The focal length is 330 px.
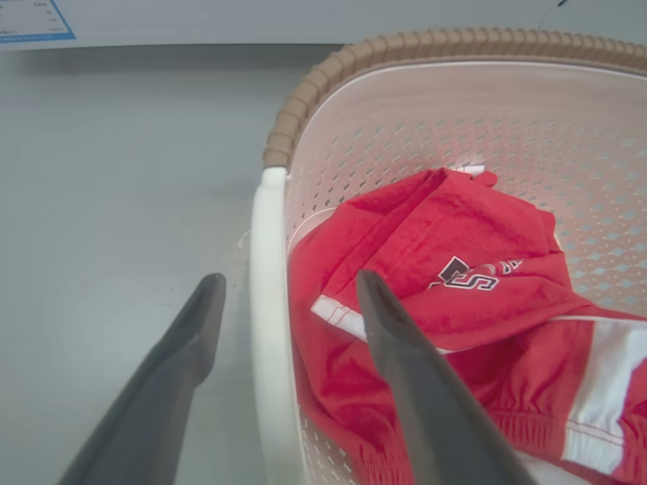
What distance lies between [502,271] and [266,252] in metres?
0.158

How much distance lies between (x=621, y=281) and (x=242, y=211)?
0.294 meters

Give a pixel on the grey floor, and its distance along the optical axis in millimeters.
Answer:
(35, 203), 230 millimeters

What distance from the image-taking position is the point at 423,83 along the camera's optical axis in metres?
0.152

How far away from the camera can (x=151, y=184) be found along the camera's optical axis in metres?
0.251

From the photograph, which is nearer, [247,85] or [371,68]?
[371,68]

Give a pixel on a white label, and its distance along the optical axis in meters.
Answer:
(8, 20), 0.191 meters

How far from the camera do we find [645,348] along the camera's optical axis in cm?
15.9

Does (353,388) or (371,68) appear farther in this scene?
(353,388)

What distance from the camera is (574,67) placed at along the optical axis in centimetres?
15.9

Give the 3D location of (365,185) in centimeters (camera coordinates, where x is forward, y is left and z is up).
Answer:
(23.4, -2.9, 4.0)

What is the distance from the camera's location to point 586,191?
0.262m

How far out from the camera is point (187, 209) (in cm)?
25.4

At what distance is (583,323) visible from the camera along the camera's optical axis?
0.173 meters

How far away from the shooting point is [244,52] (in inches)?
11.38

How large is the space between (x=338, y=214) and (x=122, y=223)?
165 mm

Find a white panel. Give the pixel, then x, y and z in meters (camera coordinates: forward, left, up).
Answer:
(271, 20), at (0.223, 0.035, 0.150)

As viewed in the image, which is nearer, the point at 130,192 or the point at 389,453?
the point at 389,453

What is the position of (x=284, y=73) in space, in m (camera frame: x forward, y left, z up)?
(0.293, 0.034, 0.149)

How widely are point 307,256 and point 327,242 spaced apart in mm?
17
